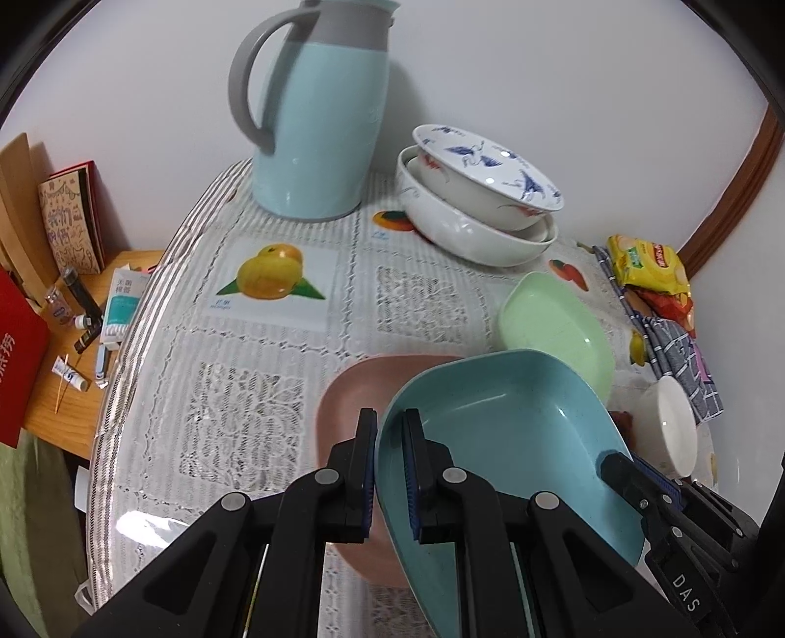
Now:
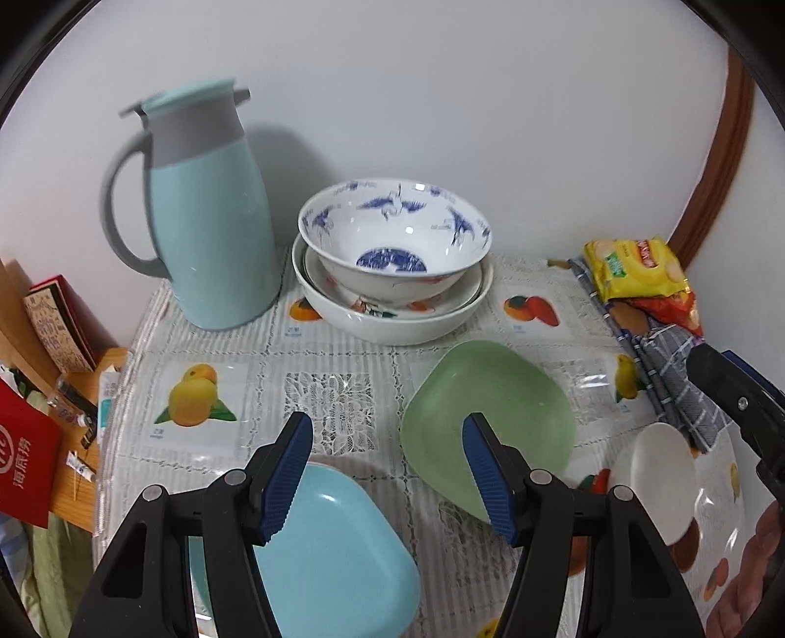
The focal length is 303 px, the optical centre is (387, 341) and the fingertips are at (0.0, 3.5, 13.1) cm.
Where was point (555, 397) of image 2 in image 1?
[599, 339]
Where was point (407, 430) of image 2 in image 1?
[496, 331]
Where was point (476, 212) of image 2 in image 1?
[546, 179]
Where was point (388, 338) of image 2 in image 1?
[480, 252]
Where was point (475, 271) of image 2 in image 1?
[541, 225]
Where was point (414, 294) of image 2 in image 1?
[505, 222]
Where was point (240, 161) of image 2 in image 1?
[380, 70]
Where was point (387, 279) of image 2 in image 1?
[499, 197]
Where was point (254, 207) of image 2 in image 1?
[374, 119]
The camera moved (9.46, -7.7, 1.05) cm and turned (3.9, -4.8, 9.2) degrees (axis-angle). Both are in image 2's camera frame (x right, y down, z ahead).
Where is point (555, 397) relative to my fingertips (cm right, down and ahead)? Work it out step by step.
In image 1: (599, 339)
Lens distortion: too large to triangulate
Estimated depth ≈ 23.7 cm
Right of the camera ≈ 14.9 cm
Down from the camera ≈ 5.0 cm
Offset = (right, down, depth) − fingertips = (14.9, 5.0, 23.7) − (0.0, 3.5, 13.1) = (14.9, 1.5, 10.6) cm
Is that point where the fingertips would close? no
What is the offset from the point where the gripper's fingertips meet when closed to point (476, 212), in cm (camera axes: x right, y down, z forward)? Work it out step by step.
In image 1: (546, 179)
Lens distortion: too large to triangulate
Estimated depth ≈ 27.9 cm
Right of the camera ≈ 9.1 cm
Down from the camera ≈ -13.2 cm
Offset = (right, down, depth) − fingertips = (9.1, -13.2, 27.9) − (0.0, 3.5, 13.1) = (9.1, -16.7, 14.8) cm
Is that point where the fingertips would close? no
